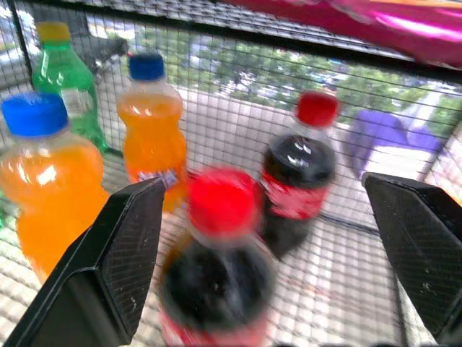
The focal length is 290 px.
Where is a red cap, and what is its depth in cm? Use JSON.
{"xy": [318, 108], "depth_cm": 21.5}
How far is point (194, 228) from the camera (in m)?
0.11
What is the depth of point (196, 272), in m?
0.12
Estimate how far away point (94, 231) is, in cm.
6.5
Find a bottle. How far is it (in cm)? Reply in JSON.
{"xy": [52, 168], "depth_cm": 14.9}
